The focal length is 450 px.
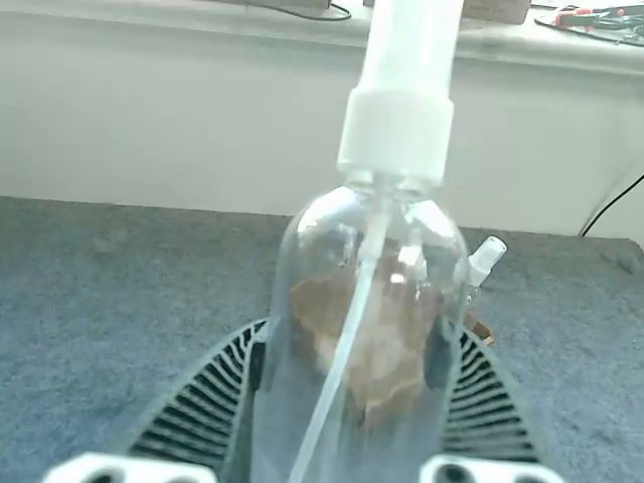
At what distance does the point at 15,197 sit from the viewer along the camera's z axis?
0.627 metres

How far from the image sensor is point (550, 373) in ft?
1.536

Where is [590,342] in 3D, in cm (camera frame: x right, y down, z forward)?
(28.8, 11.3, 51.3)

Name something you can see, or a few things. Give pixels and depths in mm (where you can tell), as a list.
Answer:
- black cable (609, 204)
- ledge (202, 24): 526 mm

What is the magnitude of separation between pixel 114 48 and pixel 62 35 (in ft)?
0.194

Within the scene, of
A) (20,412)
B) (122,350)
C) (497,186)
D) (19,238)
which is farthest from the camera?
(497,186)

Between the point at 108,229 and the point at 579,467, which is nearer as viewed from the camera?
the point at 579,467

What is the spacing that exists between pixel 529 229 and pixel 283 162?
40.1 cm

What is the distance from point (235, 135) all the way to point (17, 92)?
269mm

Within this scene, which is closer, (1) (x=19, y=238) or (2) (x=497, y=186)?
(1) (x=19, y=238)

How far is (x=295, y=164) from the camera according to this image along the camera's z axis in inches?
25.20

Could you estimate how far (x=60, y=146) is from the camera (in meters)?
0.606

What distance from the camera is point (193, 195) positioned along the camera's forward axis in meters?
0.660

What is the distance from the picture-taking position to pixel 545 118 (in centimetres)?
61.6

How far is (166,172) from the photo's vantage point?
63.7 cm

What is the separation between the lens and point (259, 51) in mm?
553

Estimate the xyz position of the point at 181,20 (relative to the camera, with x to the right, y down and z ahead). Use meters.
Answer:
(-0.175, -0.254, 0.523)

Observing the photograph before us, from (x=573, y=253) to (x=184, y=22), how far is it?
1.957 ft
